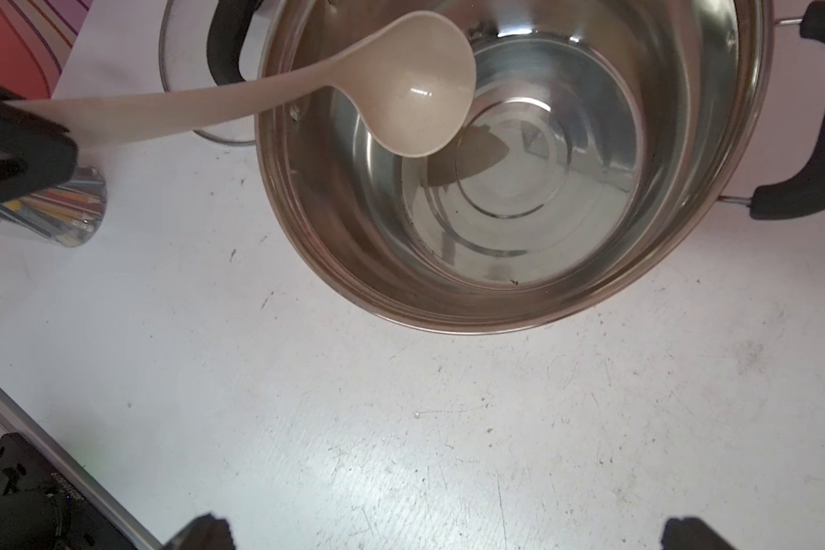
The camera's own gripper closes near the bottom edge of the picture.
Q: I'm teleoperating. How do I nudge the gripper in its own frame to get to the spoon? Measure in cm. A rough figure will do.
A: left: 3, up: 8, forward: 27
